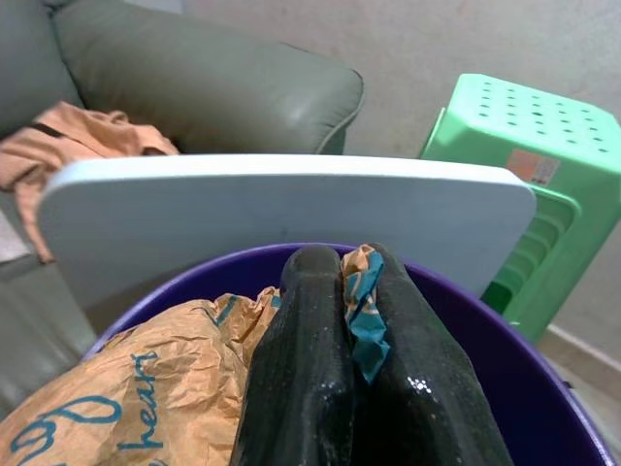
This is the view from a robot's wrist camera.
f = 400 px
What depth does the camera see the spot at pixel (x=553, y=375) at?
23.8 centimeters.
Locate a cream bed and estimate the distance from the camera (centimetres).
I can't answer that: there isn't a cream bed in the photo.
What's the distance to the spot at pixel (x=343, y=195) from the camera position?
29.3 centimeters.
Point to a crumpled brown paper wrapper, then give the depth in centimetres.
(x=145, y=389), 8.8 centimeters
